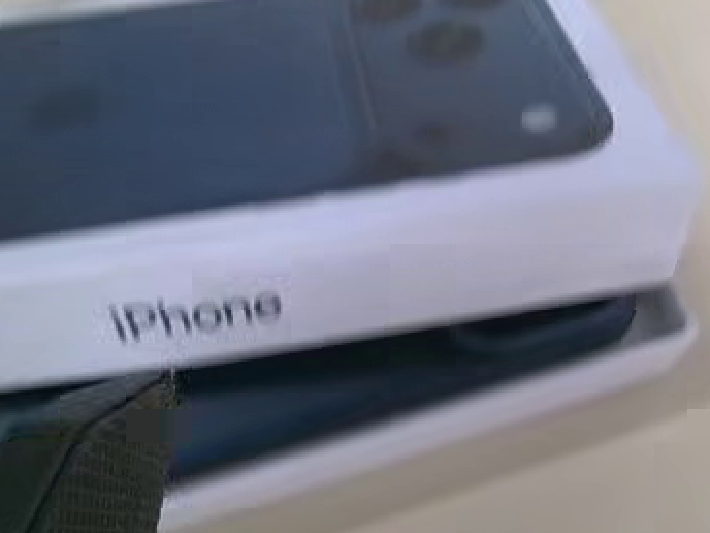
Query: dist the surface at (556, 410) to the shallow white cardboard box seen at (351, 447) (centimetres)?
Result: ~4.4 cm
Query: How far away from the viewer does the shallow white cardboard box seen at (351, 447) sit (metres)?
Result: ~0.154 m
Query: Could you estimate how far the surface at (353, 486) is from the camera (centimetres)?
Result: ~15.6 cm
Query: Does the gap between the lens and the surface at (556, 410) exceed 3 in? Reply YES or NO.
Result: YES
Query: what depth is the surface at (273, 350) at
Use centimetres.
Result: ~14.5 cm
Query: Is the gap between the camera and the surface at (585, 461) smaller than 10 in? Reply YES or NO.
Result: YES
